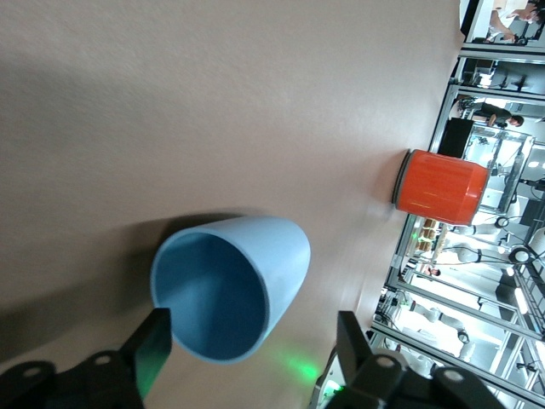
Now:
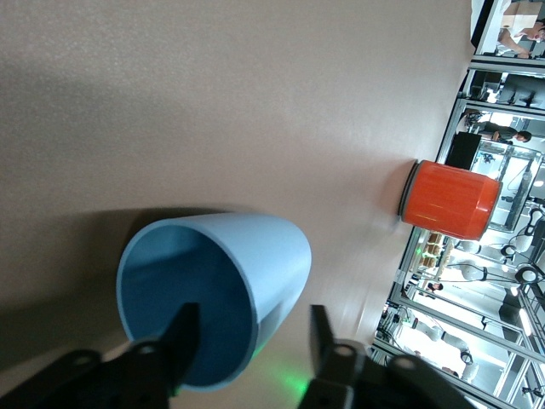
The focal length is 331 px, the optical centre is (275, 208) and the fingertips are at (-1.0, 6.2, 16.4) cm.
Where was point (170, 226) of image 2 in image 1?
[194, 233]
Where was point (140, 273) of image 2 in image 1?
[168, 272]
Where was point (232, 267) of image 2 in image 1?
[248, 266]
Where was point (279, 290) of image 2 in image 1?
[286, 282]
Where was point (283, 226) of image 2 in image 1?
[286, 226]
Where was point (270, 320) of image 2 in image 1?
[278, 307]
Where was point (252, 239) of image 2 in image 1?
[262, 240]
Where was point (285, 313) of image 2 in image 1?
[290, 301]
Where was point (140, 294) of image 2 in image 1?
[169, 289]
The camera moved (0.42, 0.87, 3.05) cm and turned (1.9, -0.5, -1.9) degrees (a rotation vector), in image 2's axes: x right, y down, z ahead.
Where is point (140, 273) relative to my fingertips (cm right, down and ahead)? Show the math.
Same point in image 1: (168, 272)
Lens distortion: small
With the camera's turn undone = (168, 272) rotated by (-1.9, 0.5, 1.9) degrees = (168, 280)
Parallax in x = 168 - 140 = 28 px
Pixels from centre = 168 - 275 = -107 px
Depth = (focal length * move right - pixels from centre * move ahead) / parallax = (331 * 0.42 - (-107) * 3.05) / 28 = (139.02 - (-326.35)) / 28 = 465.37 / 28 = 16.6 cm
Right of the camera = (x - centre x) * depth / focal length = (140 - 275) * 16.6 / 331 = -6.8 cm
Down from the camera = (y - centre y) * depth / focal length = (273 - 208) * 16.6 / 331 = 3.3 cm
Offset = (right, down, depth) - fingertips = (-6.8, 3.3, 16.6) - (-1.0, 6.2, 16.4) = (-5.8, -2.9, 0.2) cm
Would the fingertips close on that exact spot? no
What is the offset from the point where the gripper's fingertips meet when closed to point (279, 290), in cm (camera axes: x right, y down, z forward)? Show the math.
Same point in image 1: (286, 282)
Lens distortion: small
With the camera's turn undone = (286, 282) rotated by (-1.9, 0.5, 1.9) degrees = (286, 294)
Parallax in x = 286 - 279 = 7 px, too small to triangulate
Estimated depth ≈ 16.1 cm
Right of the camera = (x - centre x) * depth / focal length = (279 - 275) * 16.1 / 331 = 0.2 cm
Down from the camera = (y - centre y) * depth / focal length = (290 - 208) * 16.1 / 331 = 4.0 cm
Offset = (right, down, depth) - fingertips = (0.2, 4.0, 16.1) - (-1.0, 6.2, 16.4) = (1.2, -2.2, -0.3) cm
Would the fingertips close on that exact spot? no
